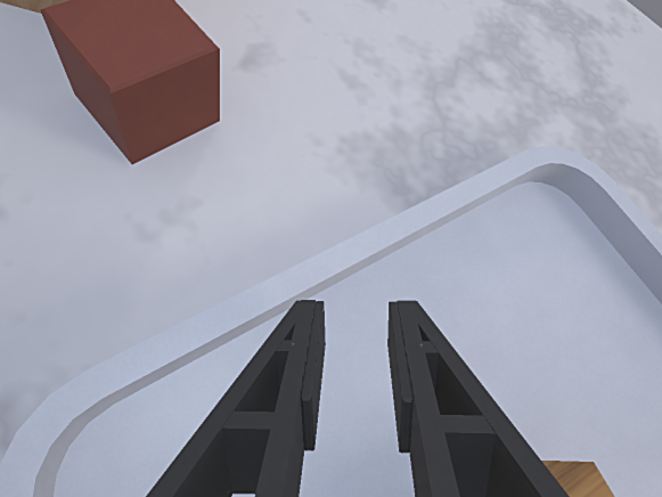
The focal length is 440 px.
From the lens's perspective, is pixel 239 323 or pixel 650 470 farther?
pixel 650 470

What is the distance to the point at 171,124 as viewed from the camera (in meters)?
0.14

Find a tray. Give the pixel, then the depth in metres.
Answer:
(497, 288), 0.152 metres

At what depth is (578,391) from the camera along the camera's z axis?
143 millimetres

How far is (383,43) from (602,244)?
124mm

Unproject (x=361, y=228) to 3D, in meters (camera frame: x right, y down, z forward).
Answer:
(0.011, -0.007, 0.153)

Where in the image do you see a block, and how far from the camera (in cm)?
[138, 65], 11.8 cm

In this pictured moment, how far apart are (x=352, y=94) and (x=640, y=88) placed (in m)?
0.16

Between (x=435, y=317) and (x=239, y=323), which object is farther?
(x=435, y=317)

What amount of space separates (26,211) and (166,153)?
0.04 metres

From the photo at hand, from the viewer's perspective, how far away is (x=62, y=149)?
0.14 m

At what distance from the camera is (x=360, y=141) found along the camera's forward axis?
0.553 ft

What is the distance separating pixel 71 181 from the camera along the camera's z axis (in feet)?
0.45

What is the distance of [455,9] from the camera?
0.710 ft

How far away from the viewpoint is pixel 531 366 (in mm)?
143

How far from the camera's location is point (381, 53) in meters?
0.19

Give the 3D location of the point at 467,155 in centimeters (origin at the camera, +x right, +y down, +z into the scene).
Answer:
(5.6, -3.8, 17.8)

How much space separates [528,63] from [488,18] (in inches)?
1.24
